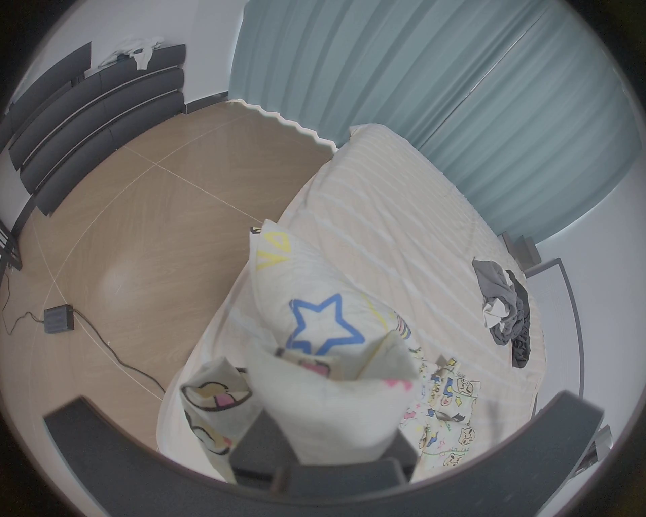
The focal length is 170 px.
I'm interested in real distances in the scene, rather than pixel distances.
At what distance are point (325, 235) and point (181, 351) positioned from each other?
2.000 feet

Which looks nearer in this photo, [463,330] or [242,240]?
[463,330]

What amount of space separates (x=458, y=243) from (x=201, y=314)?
3.230ft

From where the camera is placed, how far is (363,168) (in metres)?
0.50

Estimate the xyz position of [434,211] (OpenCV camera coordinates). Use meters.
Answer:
(0.423, -0.181, 0.582)

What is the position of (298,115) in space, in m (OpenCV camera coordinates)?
(-0.202, -1.198, 1.195)

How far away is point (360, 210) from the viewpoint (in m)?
0.40

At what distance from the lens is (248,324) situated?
8.33 inches

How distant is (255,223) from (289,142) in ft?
2.66

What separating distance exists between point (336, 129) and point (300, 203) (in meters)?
1.24

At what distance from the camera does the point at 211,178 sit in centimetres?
75.1

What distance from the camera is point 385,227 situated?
405 millimetres

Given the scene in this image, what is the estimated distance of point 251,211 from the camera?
0.77 meters

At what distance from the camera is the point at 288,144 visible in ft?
3.67

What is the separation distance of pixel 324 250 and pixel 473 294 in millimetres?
553

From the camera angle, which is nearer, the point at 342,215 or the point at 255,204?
the point at 342,215

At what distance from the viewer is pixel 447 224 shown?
59.2 cm

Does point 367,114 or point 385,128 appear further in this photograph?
point 367,114

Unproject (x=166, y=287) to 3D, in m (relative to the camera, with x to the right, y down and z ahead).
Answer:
(-0.568, 0.104, 0.495)

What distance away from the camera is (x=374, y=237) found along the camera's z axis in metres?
0.38

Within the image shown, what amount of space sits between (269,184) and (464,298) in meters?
1.00

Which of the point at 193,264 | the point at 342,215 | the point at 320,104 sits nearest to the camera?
the point at 342,215

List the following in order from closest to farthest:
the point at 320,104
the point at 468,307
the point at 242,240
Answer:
the point at 468,307
the point at 242,240
the point at 320,104
